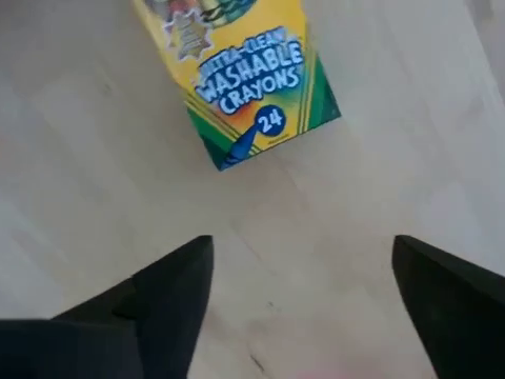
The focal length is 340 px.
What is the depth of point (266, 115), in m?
0.173
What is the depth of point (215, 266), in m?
0.229
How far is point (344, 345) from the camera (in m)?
0.262
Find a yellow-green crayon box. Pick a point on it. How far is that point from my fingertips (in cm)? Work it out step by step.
Where the fingertips would meet: pixel (297, 252), depth ≈ 11.0 cm
Yellow-green crayon box: pixel (241, 78), depth ≈ 16.6 cm
Forward = object depth - fingertip depth = 16.6 - 11.0 = 5.6 cm
Right of the fingertips ≈ -2.2 cm
Down from the fingertips ≈ -7.5 cm
Distance = sqrt(forward^2 + right^2 + down^2) = sqrt(5.6^2 + (-2.2)^2 + (-7.5)^2) = 9.6 cm
